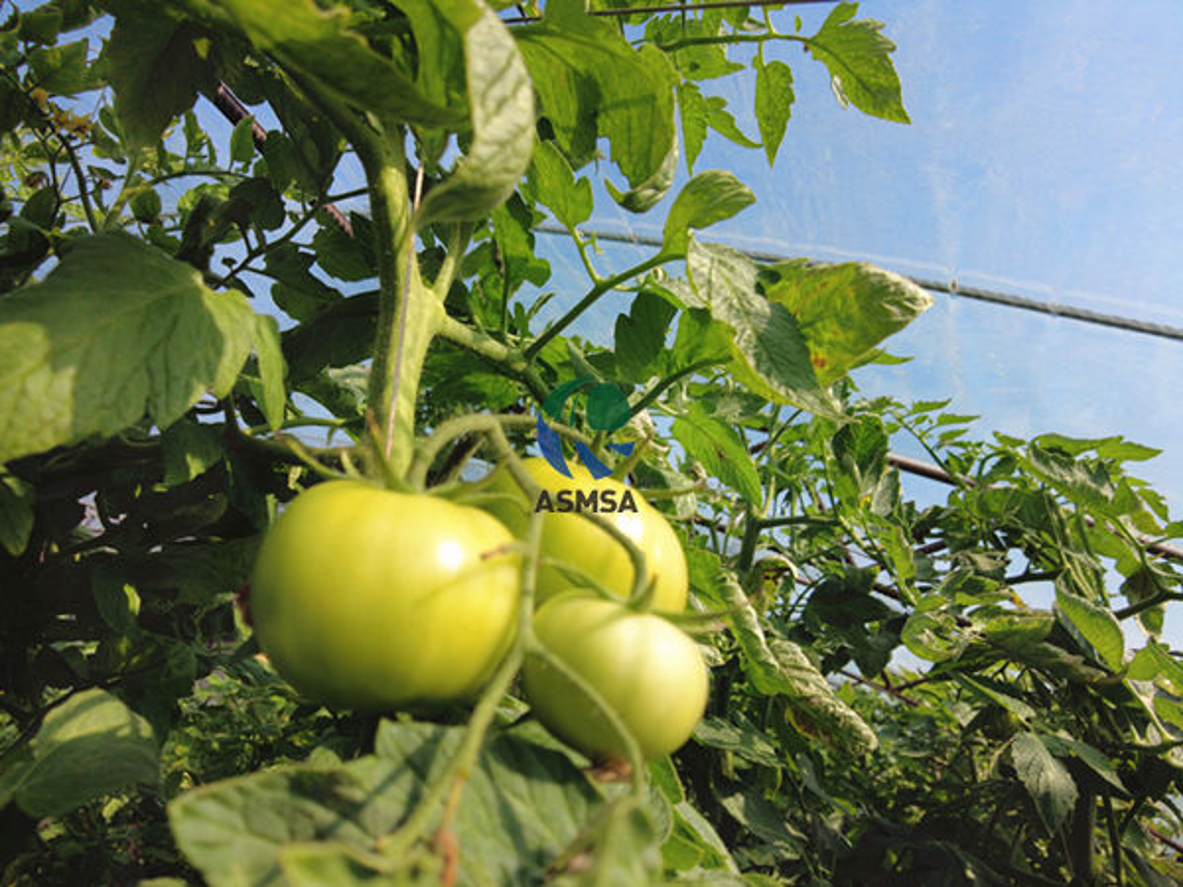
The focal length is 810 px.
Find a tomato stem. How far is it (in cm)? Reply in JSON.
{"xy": [474, 724], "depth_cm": 18.6}
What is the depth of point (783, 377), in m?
0.30
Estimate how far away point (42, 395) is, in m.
0.23
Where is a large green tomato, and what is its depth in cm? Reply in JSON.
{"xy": [385, 598], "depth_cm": 20.3}
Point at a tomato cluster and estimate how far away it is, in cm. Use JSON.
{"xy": [464, 598], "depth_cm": 20.8}
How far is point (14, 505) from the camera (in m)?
0.31
